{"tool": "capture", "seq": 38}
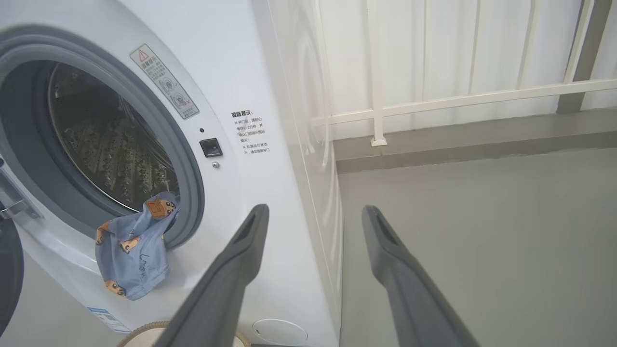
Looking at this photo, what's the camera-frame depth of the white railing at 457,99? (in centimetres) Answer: Around 100.1 cm
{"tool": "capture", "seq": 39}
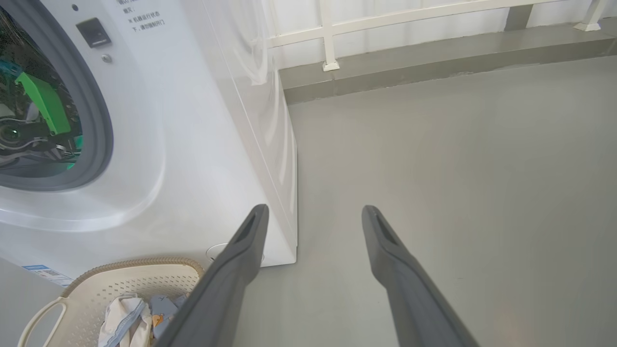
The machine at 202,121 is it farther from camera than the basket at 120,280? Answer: No
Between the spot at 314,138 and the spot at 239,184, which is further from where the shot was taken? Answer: The spot at 314,138
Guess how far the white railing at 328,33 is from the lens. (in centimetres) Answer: Around 97.3 cm
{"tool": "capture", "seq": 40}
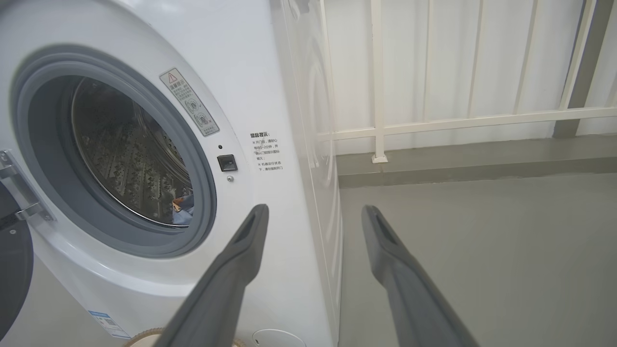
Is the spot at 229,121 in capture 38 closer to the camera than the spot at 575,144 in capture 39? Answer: Yes
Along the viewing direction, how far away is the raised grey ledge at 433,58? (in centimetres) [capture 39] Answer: Around 96.6 cm
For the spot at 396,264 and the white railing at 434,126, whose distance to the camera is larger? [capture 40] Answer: The white railing at 434,126
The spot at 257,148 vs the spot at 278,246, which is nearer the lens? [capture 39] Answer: The spot at 257,148
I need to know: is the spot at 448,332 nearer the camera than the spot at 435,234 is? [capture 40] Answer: Yes
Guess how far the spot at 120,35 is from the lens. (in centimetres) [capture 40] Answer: Around 24.6 cm
